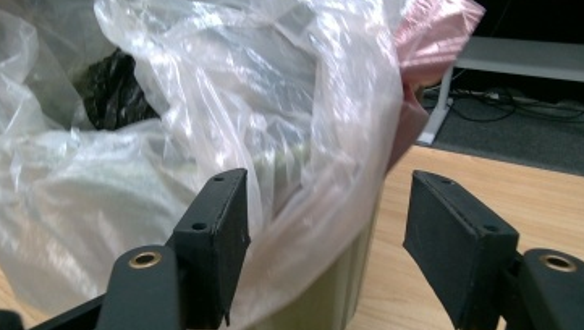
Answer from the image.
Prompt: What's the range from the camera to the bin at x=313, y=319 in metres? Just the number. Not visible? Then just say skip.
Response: 0.23

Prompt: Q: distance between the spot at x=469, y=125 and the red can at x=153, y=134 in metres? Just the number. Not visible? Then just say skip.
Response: skip

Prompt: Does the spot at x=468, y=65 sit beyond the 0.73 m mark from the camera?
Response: yes

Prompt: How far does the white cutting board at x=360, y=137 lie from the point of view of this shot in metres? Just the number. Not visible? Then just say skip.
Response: skip

